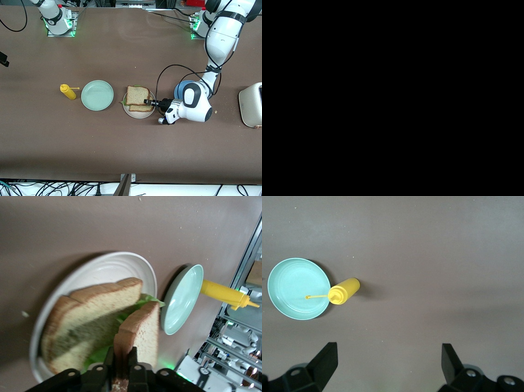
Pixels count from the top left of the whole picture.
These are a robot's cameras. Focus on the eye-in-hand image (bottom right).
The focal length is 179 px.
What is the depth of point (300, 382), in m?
0.096
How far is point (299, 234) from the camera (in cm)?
54.5
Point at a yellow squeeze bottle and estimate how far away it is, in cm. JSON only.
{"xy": [345, 290], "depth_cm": 43.5}
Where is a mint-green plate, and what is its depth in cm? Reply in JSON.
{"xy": [299, 289], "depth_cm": 57.0}
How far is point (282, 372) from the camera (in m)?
0.630
